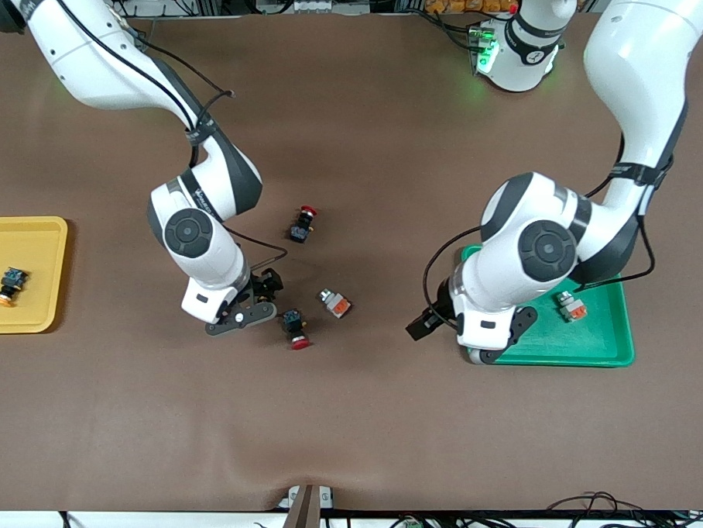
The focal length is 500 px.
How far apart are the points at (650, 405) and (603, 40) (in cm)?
76.0
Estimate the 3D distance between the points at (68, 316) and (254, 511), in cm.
55.8
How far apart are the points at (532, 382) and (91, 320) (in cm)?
92.4
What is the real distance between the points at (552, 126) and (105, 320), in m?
1.135
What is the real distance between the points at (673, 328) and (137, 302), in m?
1.132
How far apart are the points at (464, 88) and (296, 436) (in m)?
0.923
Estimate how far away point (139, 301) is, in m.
1.097
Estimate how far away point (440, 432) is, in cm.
99.5
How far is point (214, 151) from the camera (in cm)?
75.8
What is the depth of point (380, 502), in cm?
94.8
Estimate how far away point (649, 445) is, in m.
0.974
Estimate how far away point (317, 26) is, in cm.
133.2
